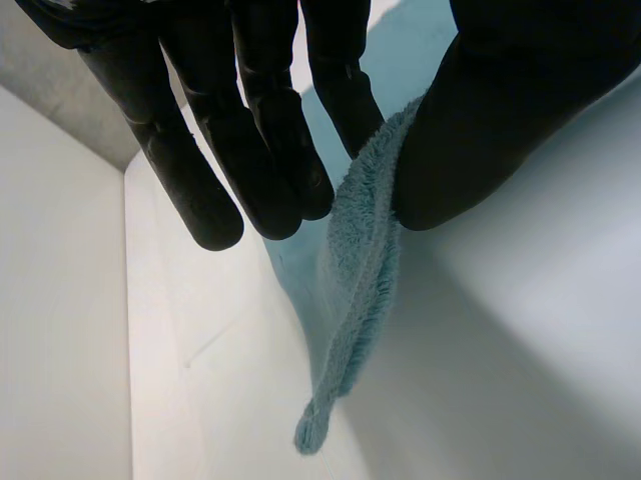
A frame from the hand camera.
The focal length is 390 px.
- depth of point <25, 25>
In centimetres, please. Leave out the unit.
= 57.4
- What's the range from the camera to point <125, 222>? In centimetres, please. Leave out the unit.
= 60.2
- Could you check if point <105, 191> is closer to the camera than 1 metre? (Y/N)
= Y
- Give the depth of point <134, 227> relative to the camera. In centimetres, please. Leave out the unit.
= 57.2
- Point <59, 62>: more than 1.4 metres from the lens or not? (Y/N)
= N
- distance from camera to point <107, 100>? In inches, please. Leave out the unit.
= 26.2
